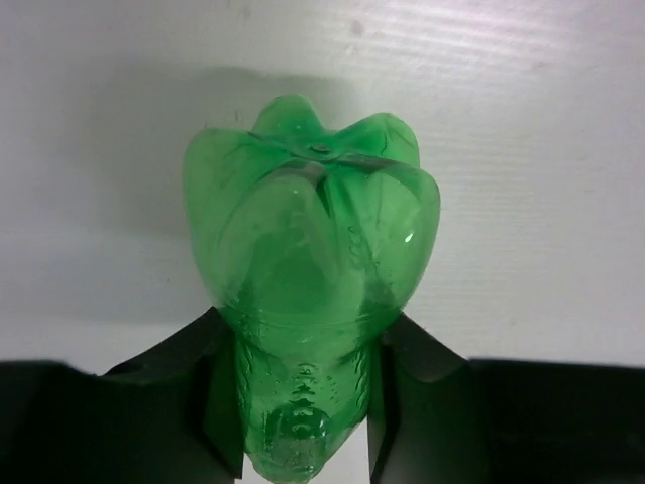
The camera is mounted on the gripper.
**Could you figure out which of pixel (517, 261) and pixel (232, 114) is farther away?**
pixel (517, 261)

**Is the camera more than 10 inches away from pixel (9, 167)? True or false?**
false

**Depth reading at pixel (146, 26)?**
4.7 inches

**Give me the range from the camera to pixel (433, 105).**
5.5 inches

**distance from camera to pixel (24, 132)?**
5.3 inches

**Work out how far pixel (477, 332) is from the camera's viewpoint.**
7.9 inches

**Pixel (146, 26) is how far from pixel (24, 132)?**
2.2 inches

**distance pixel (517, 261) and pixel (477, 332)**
1.7 inches

